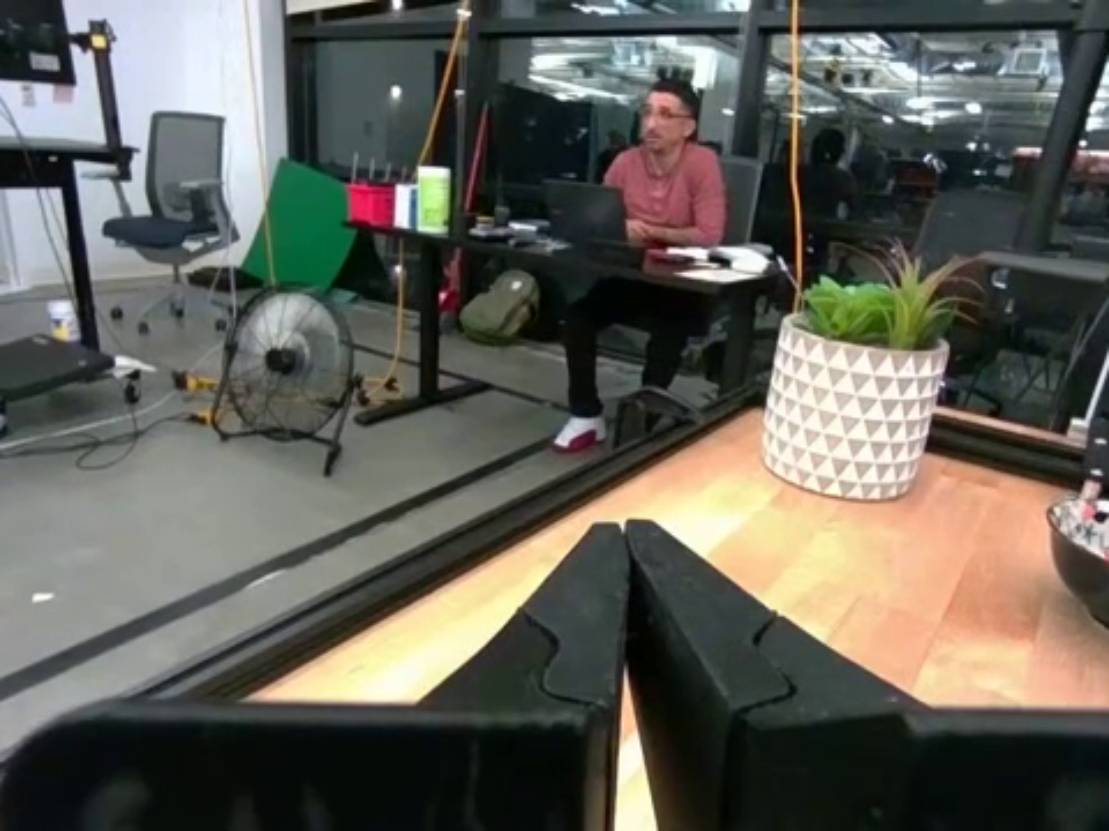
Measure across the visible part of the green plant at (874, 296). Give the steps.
Actual size: about 11.5 cm
Edge pixels: (812, 287), (961, 309)
Size in pixels = sqrt((961 - 812)^2 + (309 - 287)^2) = 151 px
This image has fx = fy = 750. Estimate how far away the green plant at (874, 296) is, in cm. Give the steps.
Depth = focal length * actual size / size in pixels = 750 * 11.5 / 151 = 57.1 cm
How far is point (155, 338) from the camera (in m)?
3.571
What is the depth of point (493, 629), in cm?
39.9
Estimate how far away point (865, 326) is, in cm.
58.9
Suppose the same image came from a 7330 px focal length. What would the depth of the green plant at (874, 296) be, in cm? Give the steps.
Depth = focal length * actual size / size in pixels = 7330 * 11.5 / 151 = 558.2 cm
